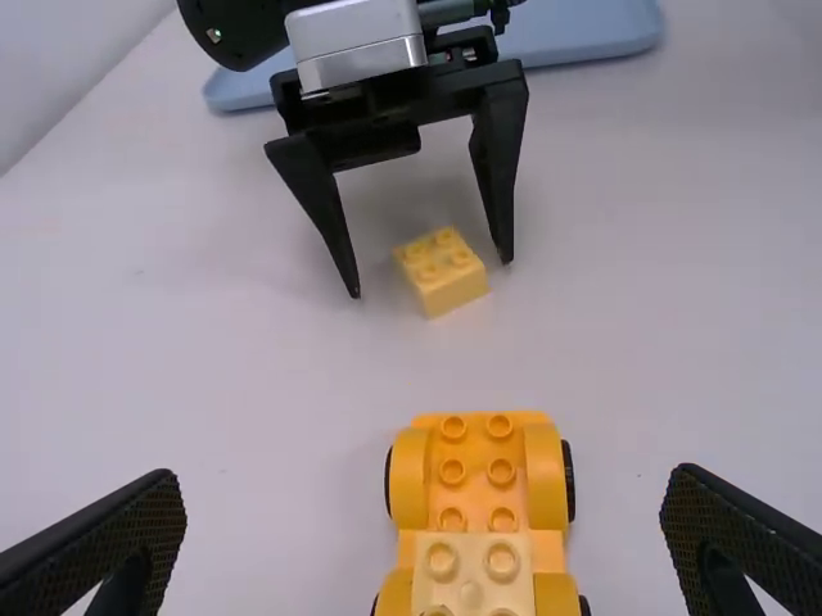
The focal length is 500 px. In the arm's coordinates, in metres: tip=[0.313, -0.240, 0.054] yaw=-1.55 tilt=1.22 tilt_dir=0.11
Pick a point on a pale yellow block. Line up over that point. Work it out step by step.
Pale yellow block: at (470, 574)
Where the gripper would land: (470, 573)
Error right in the picture ≈ 0.000 m
Error up in the picture ≈ 0.000 m
Picture right, in the arm's axes = (cos(yaw), sin(yaw)) = (cos(-1.55), sin(-1.55)) = (0.021, -1.000)
Picture up, in the arm's axes = (-sin(yaw), cos(yaw)) = (1.000, 0.021)
Move = error right · picture right + error up · picture up = 0.000 · (0.021, -1.000) + 0.000 · (1.000, 0.021) = (0.000, 0.000) m
Goal = tip + move = (0.313, -0.240) + (0.000, 0.000) = (0.313, -0.240) m
Distance to move = √(0.000² + 0.000²) = 0.000 m
Lined up before moving (within 0.02 m)? 0.000 < 0.02, so yes
